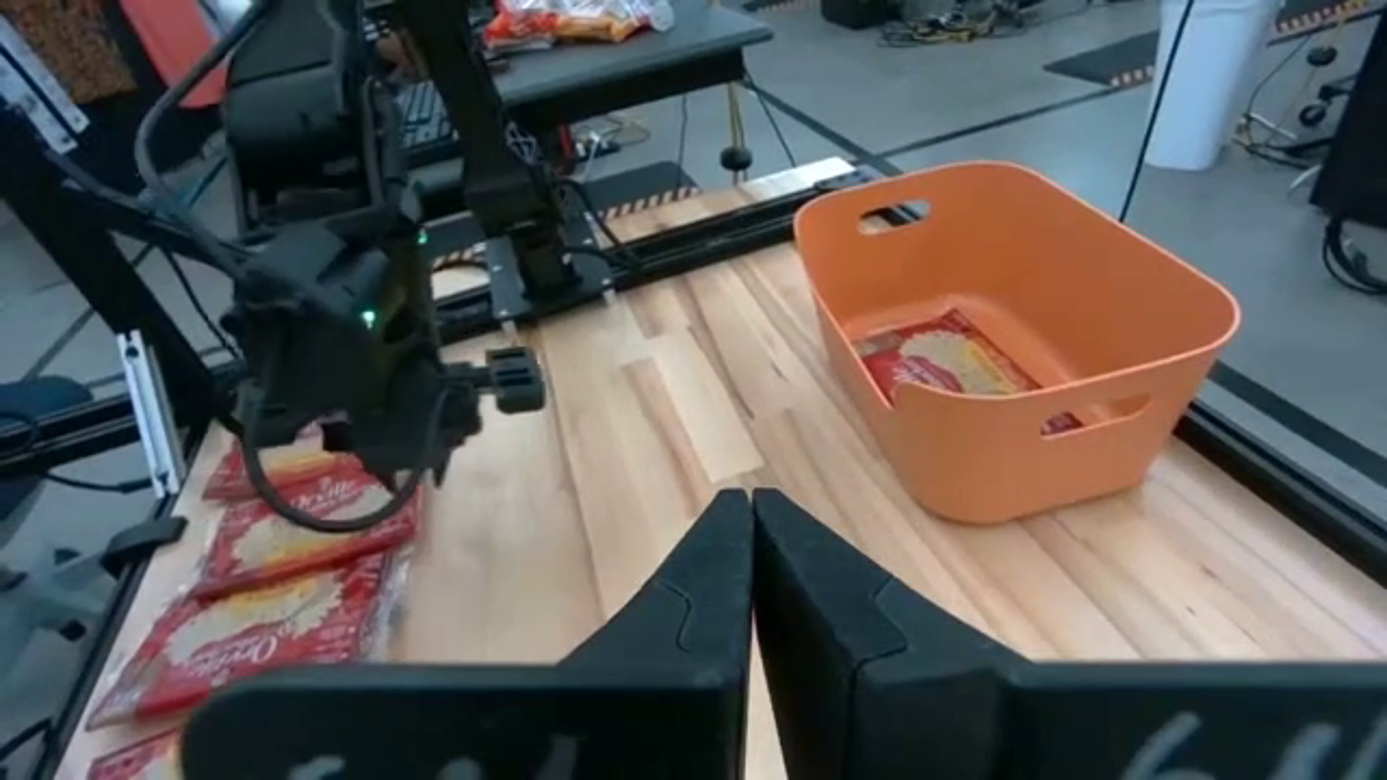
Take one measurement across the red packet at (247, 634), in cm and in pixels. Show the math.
Physical span ≈ 17.0 cm
Opposite edges: (117, 673), (383, 595)
Apparent span = √((383 − 117)² + (673 − 595)²) = 277 px
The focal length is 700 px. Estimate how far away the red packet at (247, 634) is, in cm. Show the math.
Distance = focal length × physical span ÷ apparent span = 700 × 17.0 ÷ 277 = 43.0 cm
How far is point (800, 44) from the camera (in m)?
4.490
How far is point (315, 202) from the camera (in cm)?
31.7
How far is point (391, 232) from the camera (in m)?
0.338
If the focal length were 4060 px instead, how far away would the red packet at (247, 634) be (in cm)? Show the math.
Distance = focal length × physical span ÷ apparent span = 4060 × 17.0 ÷ 277 = 249.2 cm
